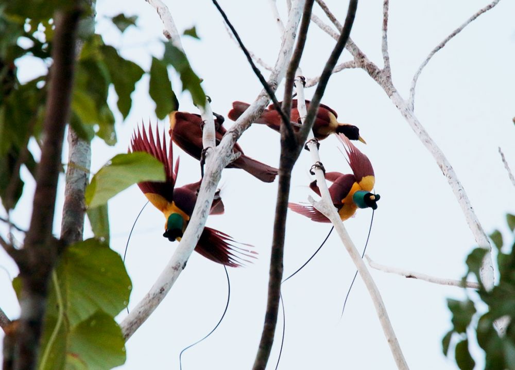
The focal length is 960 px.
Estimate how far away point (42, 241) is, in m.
1.23
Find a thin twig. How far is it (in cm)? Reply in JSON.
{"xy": [421, 275], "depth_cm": 248.9}
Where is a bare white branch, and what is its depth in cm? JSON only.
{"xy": [452, 182], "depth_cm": 256.1}
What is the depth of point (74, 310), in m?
1.51
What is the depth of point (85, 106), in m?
1.42
